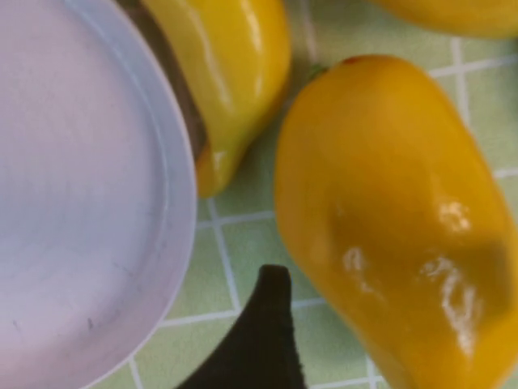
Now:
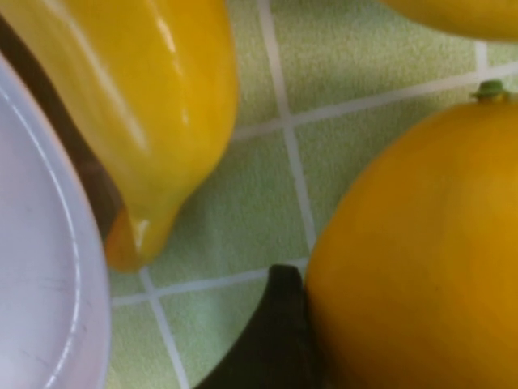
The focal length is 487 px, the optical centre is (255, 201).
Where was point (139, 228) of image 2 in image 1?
[217, 159]
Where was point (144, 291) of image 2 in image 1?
[210, 219]
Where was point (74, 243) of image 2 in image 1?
[168, 176]
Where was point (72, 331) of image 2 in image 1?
[158, 246]
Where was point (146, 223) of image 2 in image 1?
[222, 153]
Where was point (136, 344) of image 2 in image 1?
[201, 262]
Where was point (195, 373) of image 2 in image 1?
[243, 287]
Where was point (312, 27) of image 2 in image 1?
[340, 32]
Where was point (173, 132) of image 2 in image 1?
[251, 88]
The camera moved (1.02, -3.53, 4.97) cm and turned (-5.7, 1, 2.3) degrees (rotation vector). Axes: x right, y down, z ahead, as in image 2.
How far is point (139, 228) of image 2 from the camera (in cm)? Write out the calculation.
In image 1: (217, 159)
Lens distortion: small
With the camera's turn undone = (217, 159) rotated by (5.7, -1, -2.3) degrees = (205, 111)
Shift in y = 111 - 228 = -117 px
Pixels from centre = 111 - 201 = -90 px
Depth = (focal length * move down - pixels from centre * move ahead) / shift = (487 * (-3.53) - (-90) * 4.97) / (-117) = (-1719.11 - (-447.3)) / (-117) = -1271.81 / (-117) = 10.9 cm
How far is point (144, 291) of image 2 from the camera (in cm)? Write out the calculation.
In image 1: (210, 219)
Lens distortion: small
With the camera's turn undone = (210, 219) rotated by (5.7, -1, -2.3) degrees = (201, 172)
Shift in y = 172 - 291 = -119 px
Pixels from centre = 172 - 201 = -29 px
Depth = (focal length * move down - pixels from centre * move ahead) / shift = (487 * (-3.53) - (-29) * 4.97) / (-119) = (-1719.11 - (-144.13)) / (-119) = -1574.98 / (-119) = 13.2 cm
